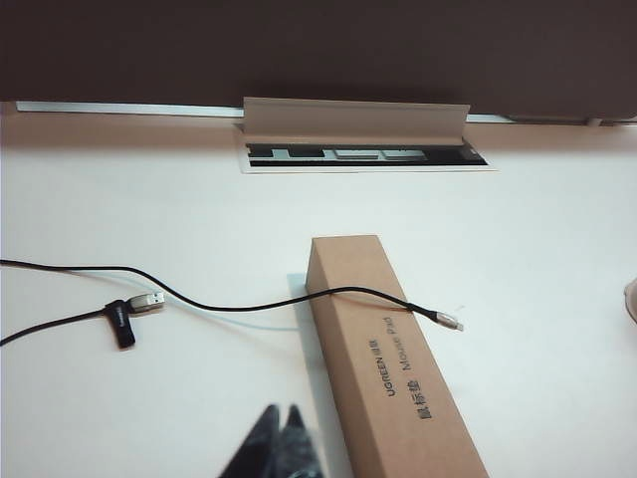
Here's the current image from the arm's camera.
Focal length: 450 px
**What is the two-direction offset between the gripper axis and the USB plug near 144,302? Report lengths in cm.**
Aligning the claw with the USB plug near 144,302 in gripper coordinates takes 15.8 cm to the left and 16.8 cm down.

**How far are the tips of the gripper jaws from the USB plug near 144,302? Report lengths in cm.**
I estimate 35.1 cm.

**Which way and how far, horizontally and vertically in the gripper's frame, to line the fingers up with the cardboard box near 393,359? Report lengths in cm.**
It's 5.6 cm to the right and 15.9 cm down.

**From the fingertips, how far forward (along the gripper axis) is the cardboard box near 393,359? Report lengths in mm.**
Looks like 184 mm.

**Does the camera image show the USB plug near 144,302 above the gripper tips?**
Yes.

